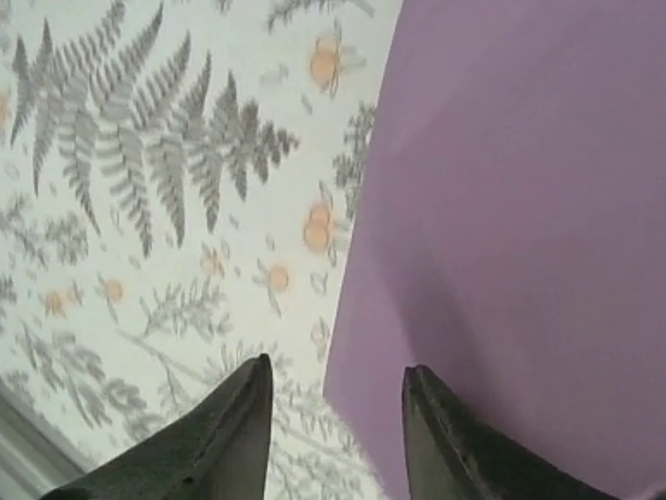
The lilac paper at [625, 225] lies roughly 4.1 in from the fingertips.
